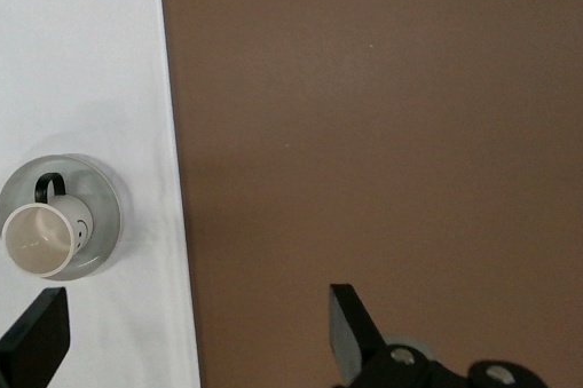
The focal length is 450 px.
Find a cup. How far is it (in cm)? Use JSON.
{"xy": [44, 232], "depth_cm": 63.2}
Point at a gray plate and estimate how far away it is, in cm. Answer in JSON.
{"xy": [86, 182], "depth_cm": 63.5}
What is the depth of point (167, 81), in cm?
62.7
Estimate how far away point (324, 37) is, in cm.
61.1
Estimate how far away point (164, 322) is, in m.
0.645
